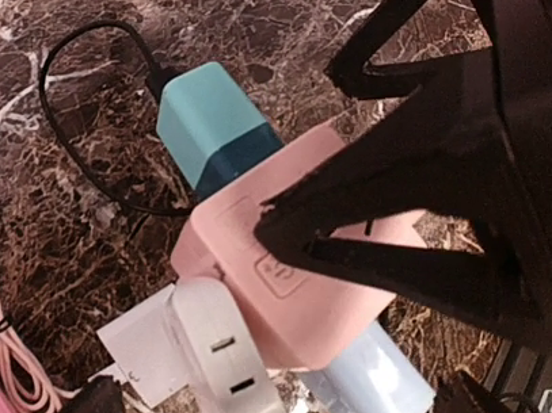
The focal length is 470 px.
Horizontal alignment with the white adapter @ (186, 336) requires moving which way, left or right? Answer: Left
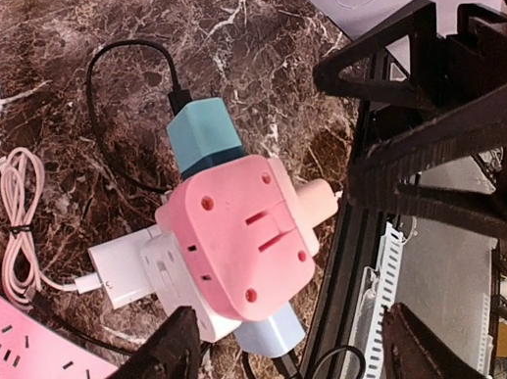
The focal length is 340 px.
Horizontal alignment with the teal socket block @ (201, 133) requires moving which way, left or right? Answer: Left
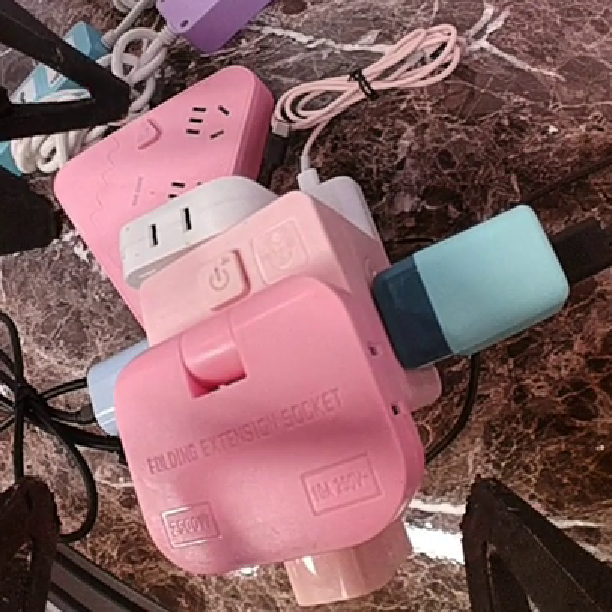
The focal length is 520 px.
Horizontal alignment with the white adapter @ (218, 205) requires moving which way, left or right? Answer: Left
